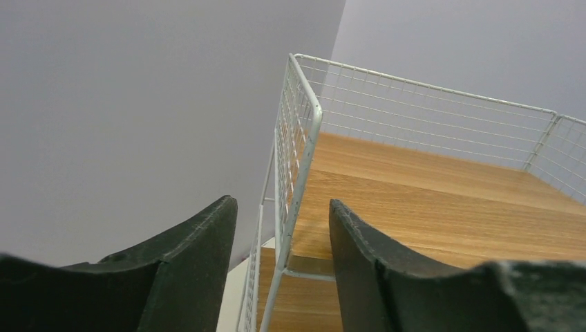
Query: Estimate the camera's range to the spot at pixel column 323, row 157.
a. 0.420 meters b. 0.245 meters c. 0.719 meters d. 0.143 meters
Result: b
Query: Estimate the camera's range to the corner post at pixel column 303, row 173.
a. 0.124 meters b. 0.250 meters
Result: a
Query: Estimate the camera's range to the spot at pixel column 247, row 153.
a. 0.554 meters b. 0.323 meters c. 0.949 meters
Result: a
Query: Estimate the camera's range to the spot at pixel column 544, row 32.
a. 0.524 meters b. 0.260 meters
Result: a
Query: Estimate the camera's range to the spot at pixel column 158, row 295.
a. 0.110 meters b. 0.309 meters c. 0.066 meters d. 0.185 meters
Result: c
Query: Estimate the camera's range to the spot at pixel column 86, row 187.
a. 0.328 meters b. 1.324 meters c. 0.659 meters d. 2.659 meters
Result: a
